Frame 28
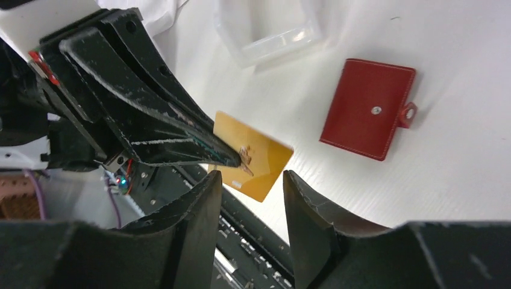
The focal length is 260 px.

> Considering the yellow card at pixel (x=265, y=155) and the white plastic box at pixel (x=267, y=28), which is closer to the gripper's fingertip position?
The yellow card
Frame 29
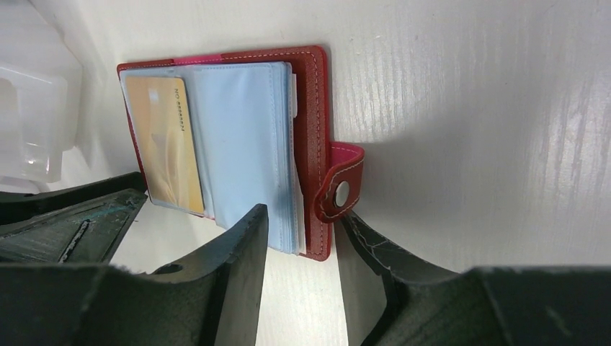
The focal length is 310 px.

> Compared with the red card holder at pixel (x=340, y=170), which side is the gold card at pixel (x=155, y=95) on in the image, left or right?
Left
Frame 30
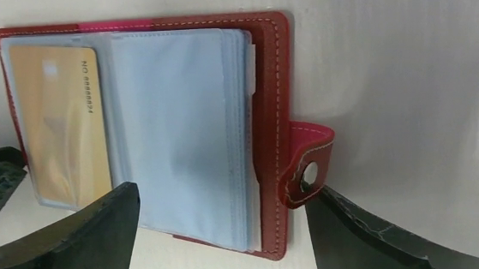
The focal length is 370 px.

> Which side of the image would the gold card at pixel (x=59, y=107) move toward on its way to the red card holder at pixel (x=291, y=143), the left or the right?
Right
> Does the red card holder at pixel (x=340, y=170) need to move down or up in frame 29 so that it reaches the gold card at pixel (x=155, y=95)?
Up
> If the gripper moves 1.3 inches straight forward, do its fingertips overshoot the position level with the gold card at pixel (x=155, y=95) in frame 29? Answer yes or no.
No
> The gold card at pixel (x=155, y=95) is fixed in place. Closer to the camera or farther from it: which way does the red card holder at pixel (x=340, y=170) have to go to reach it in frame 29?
Farther
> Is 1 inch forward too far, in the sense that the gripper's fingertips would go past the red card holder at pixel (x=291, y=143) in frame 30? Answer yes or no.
Yes
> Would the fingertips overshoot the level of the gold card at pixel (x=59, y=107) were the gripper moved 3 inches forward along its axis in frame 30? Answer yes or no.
Yes
